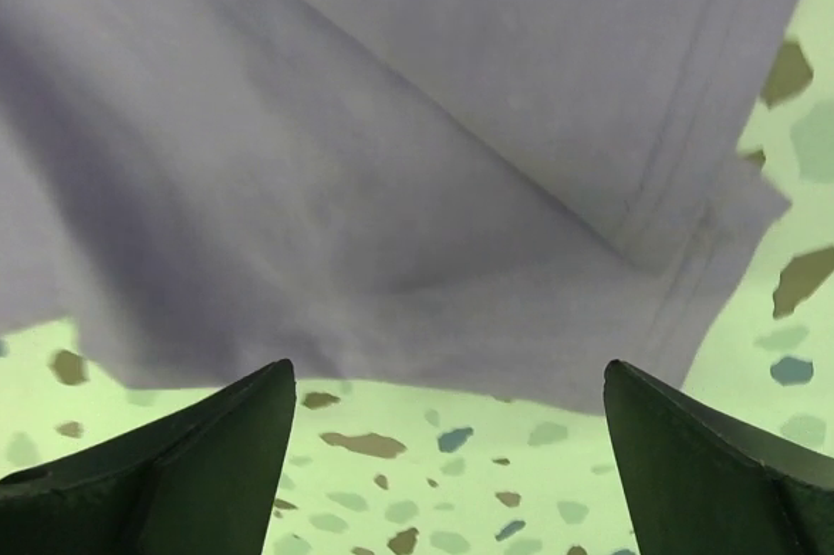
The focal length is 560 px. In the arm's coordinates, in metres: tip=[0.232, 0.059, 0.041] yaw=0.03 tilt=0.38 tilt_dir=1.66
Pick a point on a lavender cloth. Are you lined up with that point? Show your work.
Lavender cloth: at (222, 189)
Where the gripper would land: (451, 312)
Gap right in the picture ~ -0.065 m
Gap up in the picture ~ 0.040 m
Picture right, in the arm's axes = (cos(yaw), sin(yaw)) = (cos(0.03), sin(0.03)) = (1.000, 0.030)
Picture up, in the arm's axes = (-sin(yaw), cos(yaw)) = (-0.030, 1.000)
Move = gap right * picture right + gap up * picture up = -0.065 * (1.000, 0.030) + 0.040 * (-0.030, 1.000) = (-0.066, 0.038) m
New position = tip + move = (0.232, 0.059) + (-0.066, 0.038) = (0.166, 0.097) m
Distance to move = sqrt((-0.066)**2 + 0.038**2) = 0.076 m
Lined up (within 0.02 m)? 0.076 >= 0.02, so no
